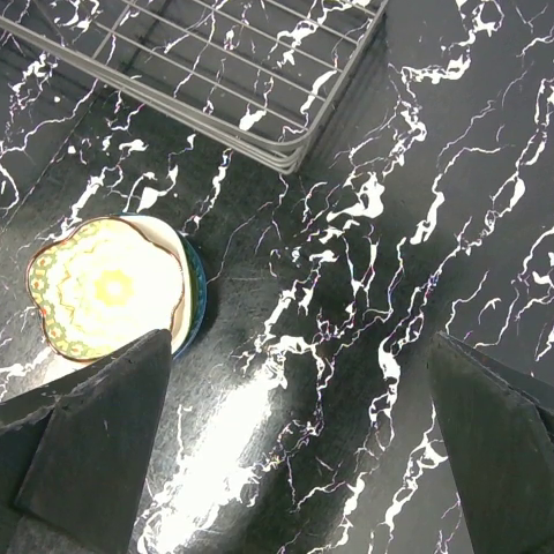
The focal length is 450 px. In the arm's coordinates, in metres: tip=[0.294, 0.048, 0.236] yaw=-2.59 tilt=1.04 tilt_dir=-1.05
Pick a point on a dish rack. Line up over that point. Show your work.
Dish rack: pixel (255, 74)
Spot straight below the gripper: (286, 350)
Gap right in the picture ≈ -0.027 m
Gap up in the picture ≈ 0.243 m
Picture right, in the arm's axes = (cos(yaw), sin(yaw)) = (cos(-2.59), sin(-2.59)) = (-0.852, -0.524)
Picture up, in the arm's axes = (-sin(yaw), cos(yaw)) = (0.524, -0.852)
Move = gap right * picture right + gap up * picture up = -0.027 * (-0.852, -0.524) + 0.243 * (0.524, -0.852) = (0.150, -0.193) m
Target = tip + move = (0.294, 0.048) + (0.150, -0.193) = (0.444, -0.145) m
Distance to move = sqrt(0.150^2 + (-0.193)^2) = 0.244 m
Lined up to begin with (within 0.02 m)? 0.244 >= 0.02, so no
